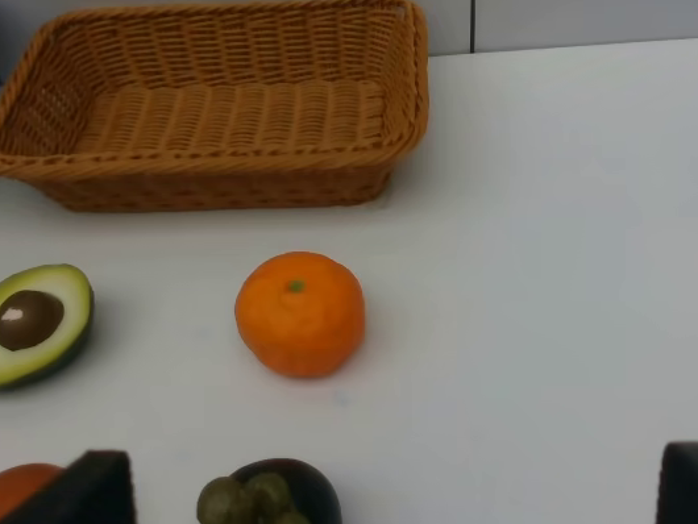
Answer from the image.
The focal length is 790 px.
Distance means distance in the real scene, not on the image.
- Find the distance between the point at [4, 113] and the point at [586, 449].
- 45.0 cm
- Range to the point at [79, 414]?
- Depth: 46.3 cm.
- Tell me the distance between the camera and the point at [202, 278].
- Roughly 52.8 cm.
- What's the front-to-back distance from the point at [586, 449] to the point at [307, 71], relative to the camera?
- 25.9 cm behind.
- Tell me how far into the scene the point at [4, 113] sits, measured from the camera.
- About 57.5 cm from the camera.
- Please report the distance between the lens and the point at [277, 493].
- The depth is 34.7 cm.
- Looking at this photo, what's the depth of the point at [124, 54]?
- Roughly 66.9 cm from the viewpoint.
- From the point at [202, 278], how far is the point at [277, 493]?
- About 21.2 cm.
